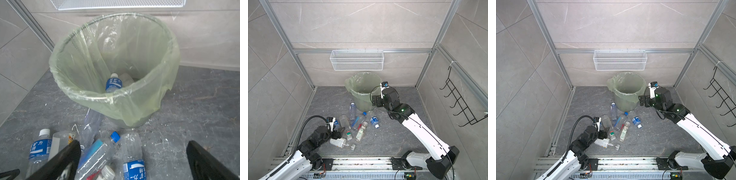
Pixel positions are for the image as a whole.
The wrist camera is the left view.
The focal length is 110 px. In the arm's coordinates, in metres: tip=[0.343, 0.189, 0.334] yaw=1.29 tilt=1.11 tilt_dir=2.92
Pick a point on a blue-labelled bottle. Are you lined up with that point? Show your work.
Blue-labelled bottle: pixel (113, 85)
Where the gripper would land if lowered vertically: (144, 162)
Offset right in the image ~ -0.071 m
Offset up in the image ~ 0.163 m
Image right, in the arm's axes = (cos(yaw), sin(yaw)) = (cos(1.29), sin(1.29)) = (0.277, 0.961)
Image up, in the arm's axes = (-sin(yaw), cos(yaw)) = (-0.961, 0.277)
Move = offset right * image right + offset up * image up = -0.071 * (0.277, 0.961) + 0.163 * (-0.961, 0.277) = (-0.176, -0.023) m
New position = tip + move = (0.343, 0.189) + (-0.176, -0.023) = (0.167, 0.166) m
Length of the move = sqrt((-0.176)**2 + (-0.023)**2) = 0.177 m
Lined up (within 0.02 m)? 0.177 >= 0.02, so no
